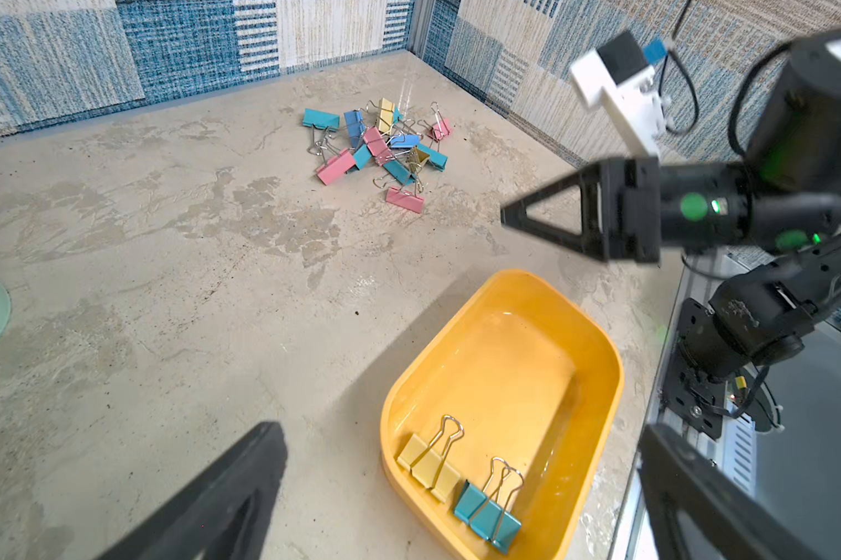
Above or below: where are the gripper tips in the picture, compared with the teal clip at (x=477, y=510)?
above
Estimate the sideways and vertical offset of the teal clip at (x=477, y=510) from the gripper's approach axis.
right by 1.0 cm; down by 23.6 cm
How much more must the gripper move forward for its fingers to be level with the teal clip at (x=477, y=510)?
10.9 cm
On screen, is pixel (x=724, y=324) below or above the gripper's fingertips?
above
